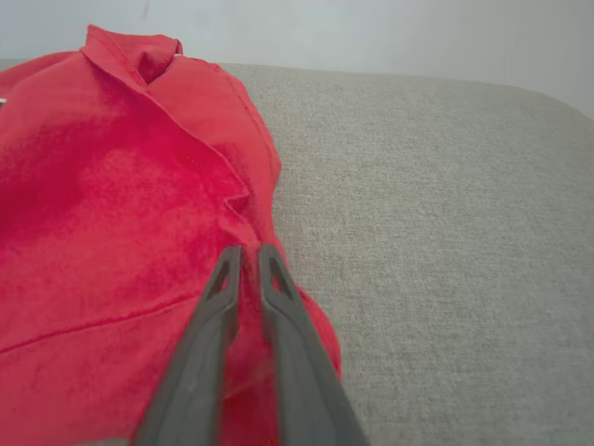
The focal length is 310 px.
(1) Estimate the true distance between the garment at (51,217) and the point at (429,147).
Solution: Approximately 8.1 in
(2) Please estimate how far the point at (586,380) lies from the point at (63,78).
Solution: Approximately 10.4 in
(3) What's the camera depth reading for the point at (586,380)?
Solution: Approximately 4.4 in
